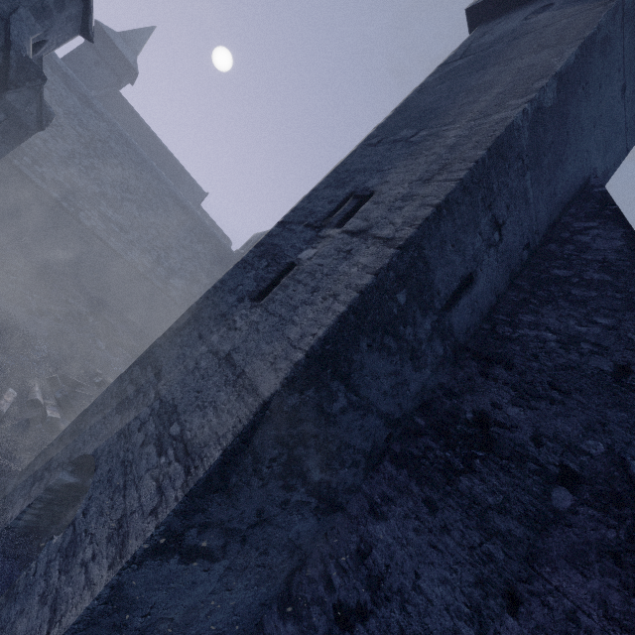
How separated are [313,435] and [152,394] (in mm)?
2452

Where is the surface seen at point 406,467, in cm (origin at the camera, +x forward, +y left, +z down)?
(448, -125, 212)

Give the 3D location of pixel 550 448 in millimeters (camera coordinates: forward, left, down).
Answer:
(3762, -2757, 1558)

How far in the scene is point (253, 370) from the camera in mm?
3660

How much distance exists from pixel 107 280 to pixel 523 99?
71.0 ft

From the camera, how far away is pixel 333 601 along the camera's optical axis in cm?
393

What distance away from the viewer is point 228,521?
11.1 ft

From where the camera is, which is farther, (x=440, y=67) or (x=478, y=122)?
(x=440, y=67)

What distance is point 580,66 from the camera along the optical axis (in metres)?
4.71

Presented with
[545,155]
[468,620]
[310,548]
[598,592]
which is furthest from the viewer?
[545,155]

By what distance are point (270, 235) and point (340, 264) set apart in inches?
95.4

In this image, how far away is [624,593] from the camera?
2.49 meters

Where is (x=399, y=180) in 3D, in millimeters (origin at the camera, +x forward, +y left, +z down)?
(4766, -1229, -2063)

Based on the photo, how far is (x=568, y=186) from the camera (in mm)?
5598

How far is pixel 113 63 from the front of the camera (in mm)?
29172

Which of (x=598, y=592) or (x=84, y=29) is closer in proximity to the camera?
(x=598, y=592)

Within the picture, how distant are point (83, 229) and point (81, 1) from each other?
1364 centimetres

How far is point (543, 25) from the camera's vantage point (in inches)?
223

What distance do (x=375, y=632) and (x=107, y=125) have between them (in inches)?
1134

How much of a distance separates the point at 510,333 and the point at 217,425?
4.45m

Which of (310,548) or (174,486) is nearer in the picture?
(174,486)

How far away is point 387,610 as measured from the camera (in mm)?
3604

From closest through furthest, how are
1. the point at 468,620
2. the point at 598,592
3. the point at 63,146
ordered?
the point at 598,592
the point at 468,620
the point at 63,146
